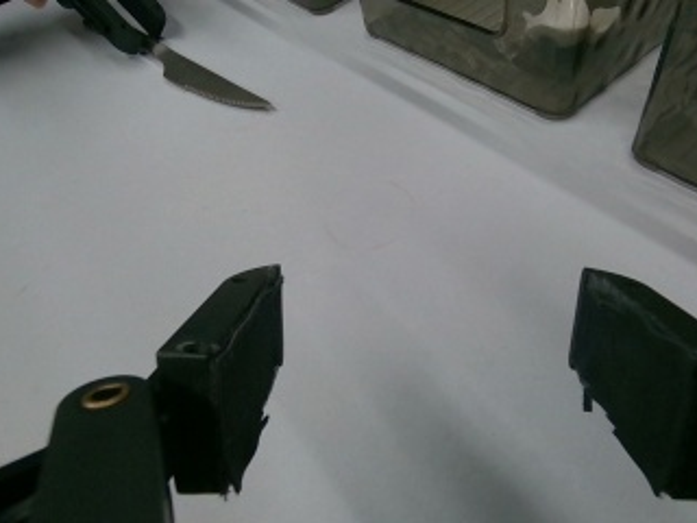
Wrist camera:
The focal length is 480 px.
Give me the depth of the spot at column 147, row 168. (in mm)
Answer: It's 263 mm away.
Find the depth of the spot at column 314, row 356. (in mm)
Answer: About 169 mm.
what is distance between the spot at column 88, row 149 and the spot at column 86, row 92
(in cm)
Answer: The distance is about 6.9 cm.
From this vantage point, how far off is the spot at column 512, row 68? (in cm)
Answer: Somewhere near 21.1 cm.
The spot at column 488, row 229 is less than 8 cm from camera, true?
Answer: no
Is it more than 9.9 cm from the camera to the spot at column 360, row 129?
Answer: yes
